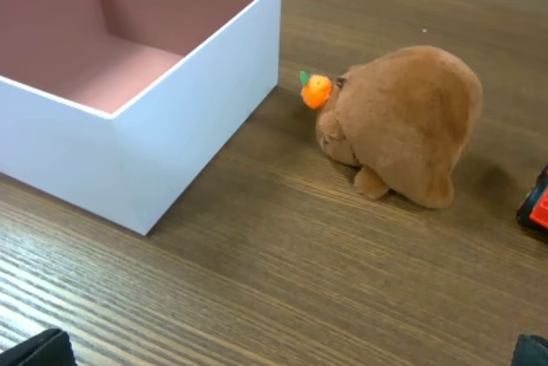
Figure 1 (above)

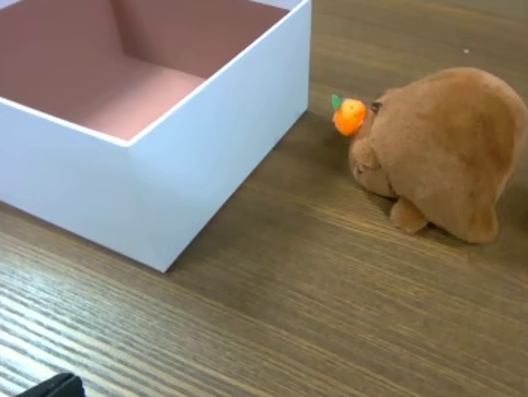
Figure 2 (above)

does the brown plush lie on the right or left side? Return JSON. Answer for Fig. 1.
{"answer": "right"}

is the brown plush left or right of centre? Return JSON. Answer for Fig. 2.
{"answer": "right"}

